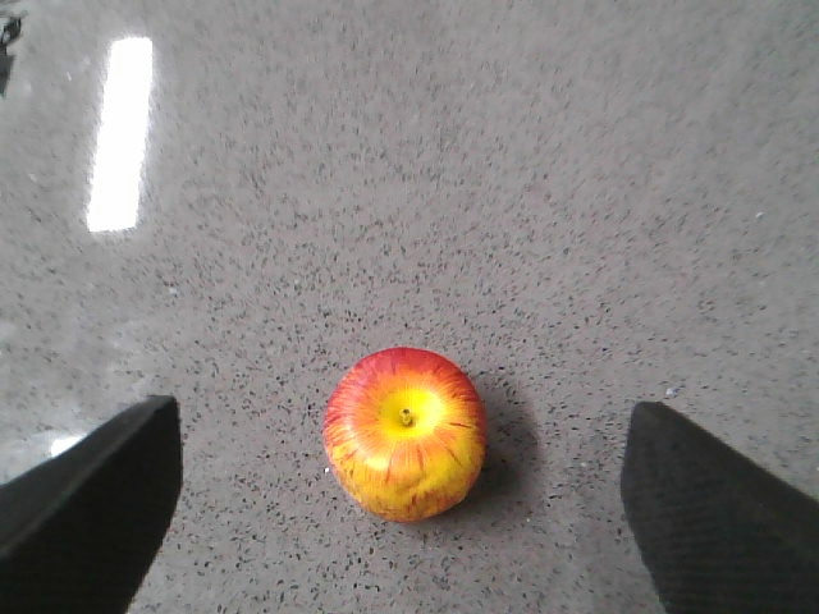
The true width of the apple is 7 cm.
